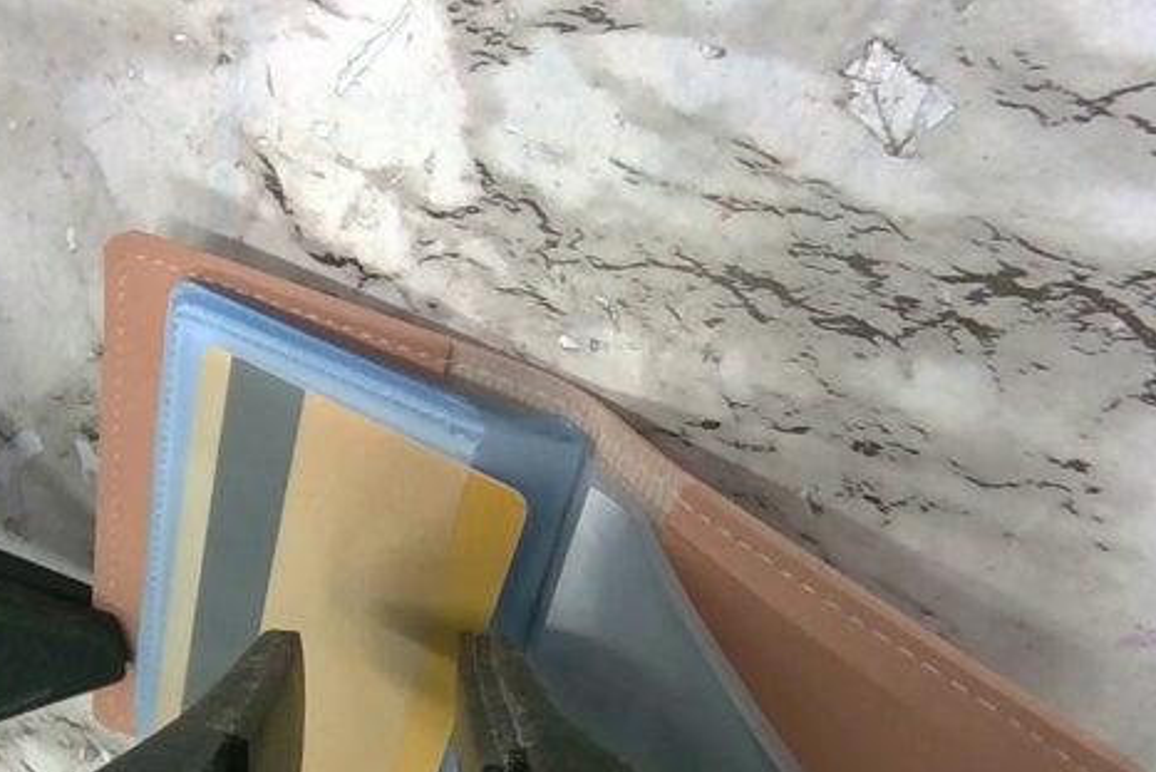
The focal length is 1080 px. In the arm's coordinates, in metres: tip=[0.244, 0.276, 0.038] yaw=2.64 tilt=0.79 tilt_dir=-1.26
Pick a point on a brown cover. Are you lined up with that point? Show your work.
Brown cover: at (931, 750)
Where the gripper would land, going straight down: (425, 627)
Error right in the picture ~ 0.069 m
Error up in the picture ~ 0.006 m, ignoring height (the point only appears below the landing spot because of the viewpoint)
Picture right, in the arm's axes = (cos(yaw), sin(yaw)) = (cos(2.64), sin(2.64)) = (-0.877, 0.481)
Picture up, in the arm's axes = (-sin(yaw), cos(yaw)) = (-0.481, -0.877)
Move = error right * picture right + error up * picture up = 0.069 * (-0.877, 0.481) + 0.006 * (-0.481, -0.877) = (-0.063, 0.028) m
New position = tip + move = (0.244, 0.276) + (-0.063, 0.028) = (0.181, 0.304) m
Distance to move = sqrt((-0.063)**2 + 0.028**2) = 0.069 m
Lined up (within 0.02 m)? 0.069 >= 0.02, so no
